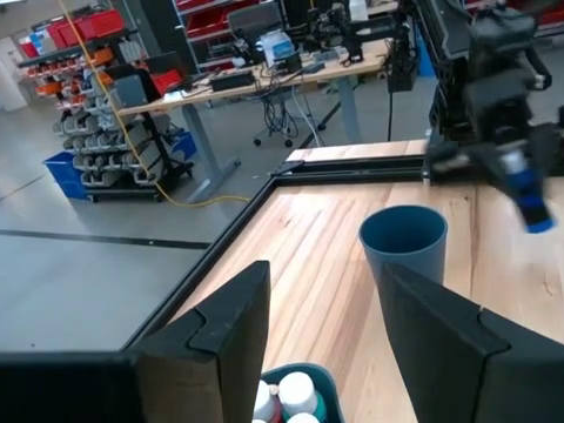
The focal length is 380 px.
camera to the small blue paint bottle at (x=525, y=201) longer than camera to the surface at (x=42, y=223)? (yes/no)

No

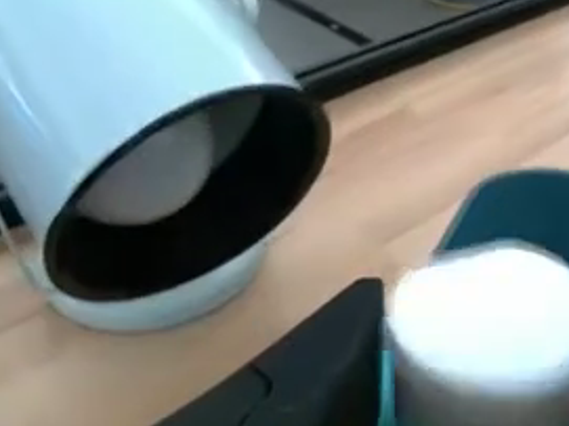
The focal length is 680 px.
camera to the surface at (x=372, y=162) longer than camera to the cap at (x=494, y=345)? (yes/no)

Yes

